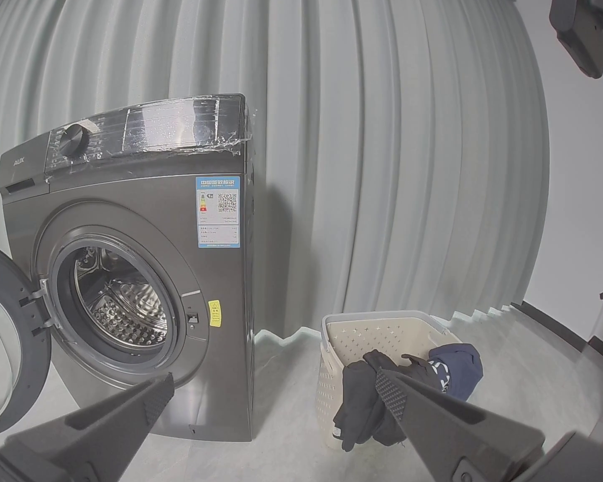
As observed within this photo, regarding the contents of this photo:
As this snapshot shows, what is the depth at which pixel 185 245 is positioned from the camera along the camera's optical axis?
0.318 m

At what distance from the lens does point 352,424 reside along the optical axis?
0.353 metres

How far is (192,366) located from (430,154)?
3.982 ft

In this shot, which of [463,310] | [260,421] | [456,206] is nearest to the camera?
[260,421]

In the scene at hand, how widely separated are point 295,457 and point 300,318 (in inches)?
25.34

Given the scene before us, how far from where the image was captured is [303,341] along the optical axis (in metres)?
1.017

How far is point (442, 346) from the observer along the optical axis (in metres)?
0.514

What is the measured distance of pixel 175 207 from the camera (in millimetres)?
302

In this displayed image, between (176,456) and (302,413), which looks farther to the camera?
(302,413)

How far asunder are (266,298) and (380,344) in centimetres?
53.9

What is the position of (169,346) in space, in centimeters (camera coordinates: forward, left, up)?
(35.4, 26.3, -21.1)

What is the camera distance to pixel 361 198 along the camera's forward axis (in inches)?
38.69

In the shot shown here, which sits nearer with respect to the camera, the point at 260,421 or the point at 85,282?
the point at 85,282

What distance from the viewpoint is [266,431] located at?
0.521m

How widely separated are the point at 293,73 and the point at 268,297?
966mm

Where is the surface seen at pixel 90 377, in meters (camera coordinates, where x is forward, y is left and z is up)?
(0.332, 0.543, -0.348)

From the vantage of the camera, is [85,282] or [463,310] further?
[463,310]

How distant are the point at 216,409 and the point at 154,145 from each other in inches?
22.60

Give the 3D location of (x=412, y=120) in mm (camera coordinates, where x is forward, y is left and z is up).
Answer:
(919, -524, 565)

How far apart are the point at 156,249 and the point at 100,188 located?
14.7 cm

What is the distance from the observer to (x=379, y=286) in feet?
3.441

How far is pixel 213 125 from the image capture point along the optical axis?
0.284 m

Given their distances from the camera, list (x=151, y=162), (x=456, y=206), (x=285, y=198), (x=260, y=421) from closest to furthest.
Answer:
1. (x=151, y=162)
2. (x=260, y=421)
3. (x=285, y=198)
4. (x=456, y=206)
